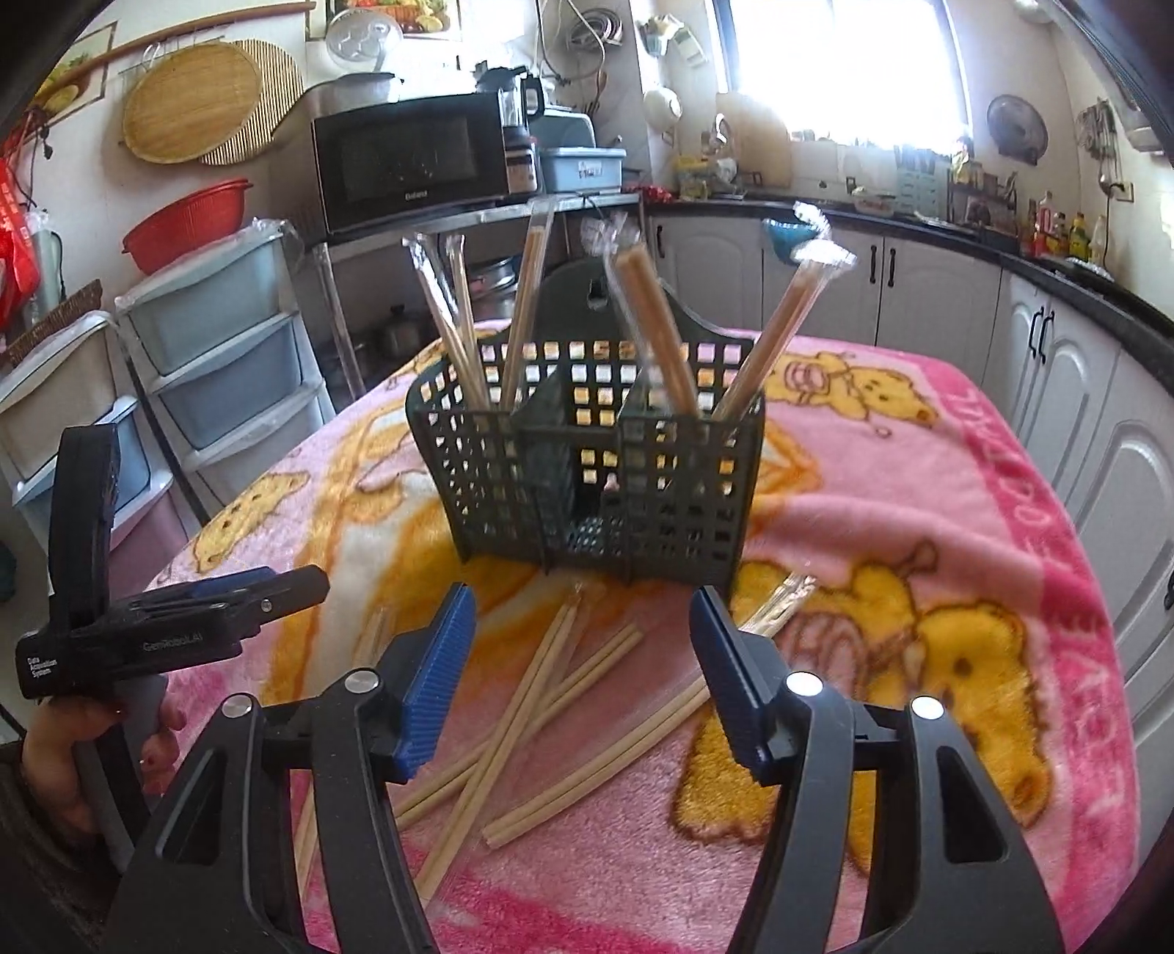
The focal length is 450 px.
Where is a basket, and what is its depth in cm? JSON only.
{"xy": [588, 478], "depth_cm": 30.4}
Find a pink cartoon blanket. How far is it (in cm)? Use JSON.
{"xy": [960, 591], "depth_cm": 19.8}
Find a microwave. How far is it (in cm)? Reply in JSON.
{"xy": [352, 170], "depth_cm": 61.9}
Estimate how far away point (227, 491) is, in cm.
67.4
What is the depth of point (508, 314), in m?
1.062
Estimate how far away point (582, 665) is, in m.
0.209
